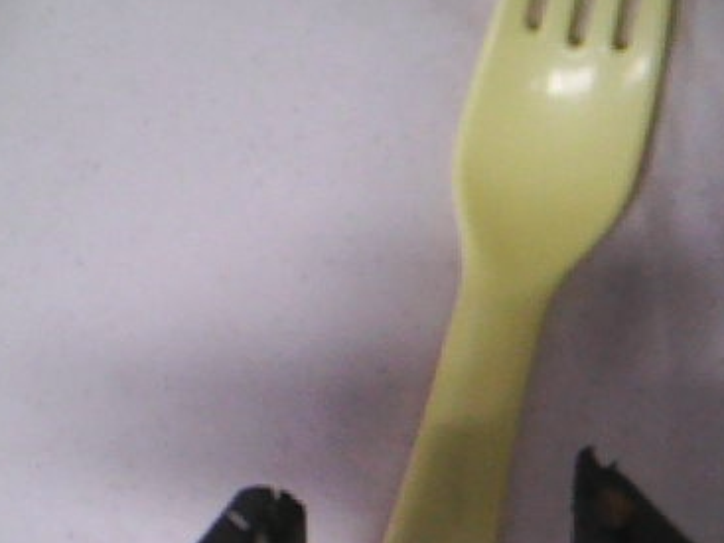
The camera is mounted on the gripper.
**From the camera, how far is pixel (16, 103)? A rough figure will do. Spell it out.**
Fifteen centimetres

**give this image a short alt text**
yellow fork on a pale surface

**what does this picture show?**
a pale yellow fork lies on a light, slightly purplish surface, with the dark tips of a gripper poking in at the bottom edge.

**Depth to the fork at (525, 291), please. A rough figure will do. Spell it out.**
Fourteen centimetres

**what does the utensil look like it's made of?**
it looks like shiny plastic.

